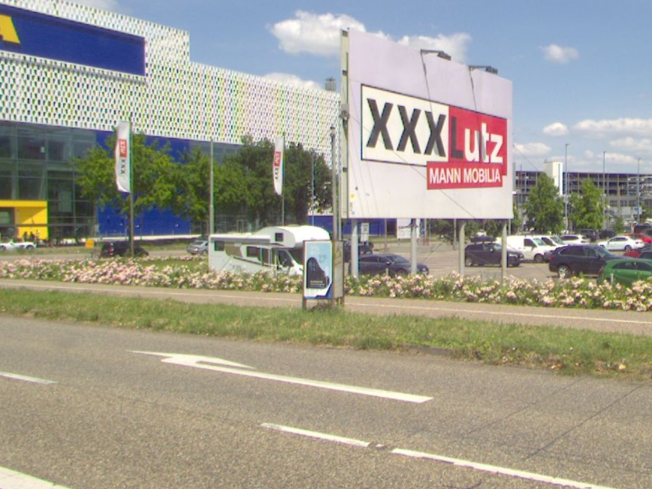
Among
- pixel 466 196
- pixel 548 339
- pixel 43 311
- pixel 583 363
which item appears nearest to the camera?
pixel 583 363

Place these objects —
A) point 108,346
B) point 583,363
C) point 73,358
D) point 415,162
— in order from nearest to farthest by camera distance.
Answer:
point 583,363 → point 73,358 → point 108,346 → point 415,162

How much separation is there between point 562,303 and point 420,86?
7.78 m

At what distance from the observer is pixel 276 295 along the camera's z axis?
16.7 metres

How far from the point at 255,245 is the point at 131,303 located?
2237 centimetres

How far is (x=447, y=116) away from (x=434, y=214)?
2.67 m

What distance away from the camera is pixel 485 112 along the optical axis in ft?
70.8

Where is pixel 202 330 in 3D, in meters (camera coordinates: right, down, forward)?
(-1.85, 1.28, 11.83)

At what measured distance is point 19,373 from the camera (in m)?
8.76

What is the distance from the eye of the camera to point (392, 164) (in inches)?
718

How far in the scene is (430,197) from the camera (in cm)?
1946

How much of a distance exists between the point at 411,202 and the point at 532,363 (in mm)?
10842

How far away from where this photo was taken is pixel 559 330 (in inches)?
366

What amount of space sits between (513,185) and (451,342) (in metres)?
14.8

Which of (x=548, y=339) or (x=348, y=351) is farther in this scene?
(x=348, y=351)

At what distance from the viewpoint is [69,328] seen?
12883 millimetres

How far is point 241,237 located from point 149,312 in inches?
953

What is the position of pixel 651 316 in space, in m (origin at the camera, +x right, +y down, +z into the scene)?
(5.36, 1.14, 11.52)

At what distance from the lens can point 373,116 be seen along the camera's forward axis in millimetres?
17647

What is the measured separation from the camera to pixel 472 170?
829 inches

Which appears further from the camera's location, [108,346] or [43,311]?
[43,311]

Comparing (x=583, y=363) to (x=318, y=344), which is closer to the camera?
(x=583, y=363)

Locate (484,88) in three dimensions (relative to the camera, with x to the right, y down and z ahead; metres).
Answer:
(4.77, -4.50, 21.53)
